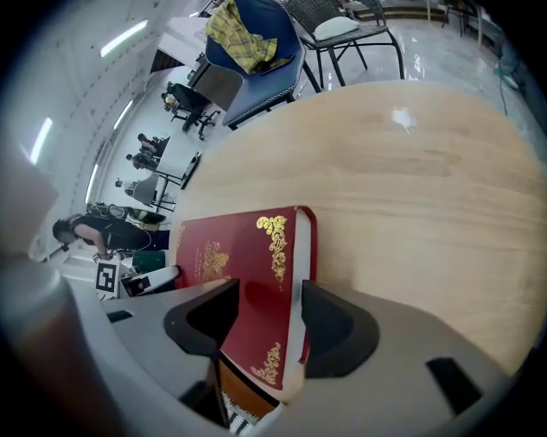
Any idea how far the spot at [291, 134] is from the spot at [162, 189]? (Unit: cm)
211.0cm
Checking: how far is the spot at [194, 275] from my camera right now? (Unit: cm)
17.0cm
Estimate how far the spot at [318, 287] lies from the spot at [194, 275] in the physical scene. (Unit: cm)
17.5cm
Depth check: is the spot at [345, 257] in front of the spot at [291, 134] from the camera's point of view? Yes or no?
yes
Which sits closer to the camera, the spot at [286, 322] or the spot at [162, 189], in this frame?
the spot at [286, 322]
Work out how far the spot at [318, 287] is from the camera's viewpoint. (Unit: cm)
8.7cm
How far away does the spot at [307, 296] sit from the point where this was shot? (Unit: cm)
9.0cm
